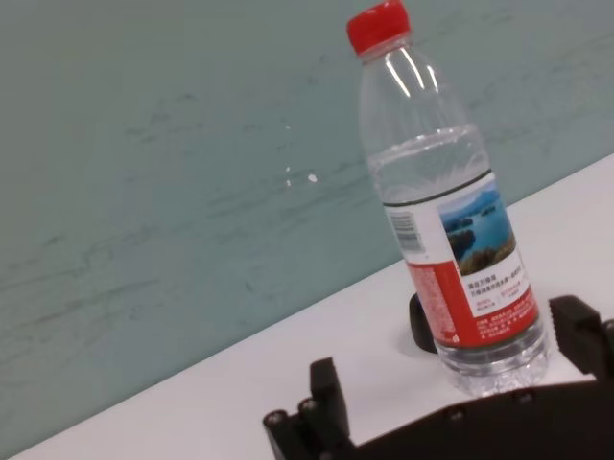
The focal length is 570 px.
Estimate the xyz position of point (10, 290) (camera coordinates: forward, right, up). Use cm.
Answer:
(50.9, -26.6, -4.4)

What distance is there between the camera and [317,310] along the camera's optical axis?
0.59m

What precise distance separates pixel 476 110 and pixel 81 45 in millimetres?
422

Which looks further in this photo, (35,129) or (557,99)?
(557,99)

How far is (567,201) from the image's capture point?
632mm

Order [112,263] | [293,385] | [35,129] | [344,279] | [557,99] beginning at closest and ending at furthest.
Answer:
[293,385]
[35,129]
[112,263]
[344,279]
[557,99]

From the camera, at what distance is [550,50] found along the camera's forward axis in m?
0.70

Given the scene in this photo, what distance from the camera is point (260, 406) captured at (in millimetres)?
433

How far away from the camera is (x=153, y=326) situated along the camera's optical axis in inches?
21.89

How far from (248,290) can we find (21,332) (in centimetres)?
20.7

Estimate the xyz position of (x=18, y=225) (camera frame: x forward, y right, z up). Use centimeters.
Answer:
(50.7, -25.7, 1.3)

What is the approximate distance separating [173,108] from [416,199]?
0.32 meters

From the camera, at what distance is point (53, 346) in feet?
1.72

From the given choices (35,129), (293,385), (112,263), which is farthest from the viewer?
(112,263)

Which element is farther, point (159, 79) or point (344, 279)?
point (344, 279)

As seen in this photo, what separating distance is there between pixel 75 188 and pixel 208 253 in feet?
0.44

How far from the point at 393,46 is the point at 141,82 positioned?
1.008ft

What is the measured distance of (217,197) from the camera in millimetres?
568

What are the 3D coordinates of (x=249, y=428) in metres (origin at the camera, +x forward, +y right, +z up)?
(0.406, -0.045, -0.132)

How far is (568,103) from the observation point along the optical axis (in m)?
0.71

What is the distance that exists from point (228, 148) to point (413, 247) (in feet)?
0.98

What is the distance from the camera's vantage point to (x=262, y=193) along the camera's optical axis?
1.917ft

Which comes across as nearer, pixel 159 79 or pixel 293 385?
pixel 293 385
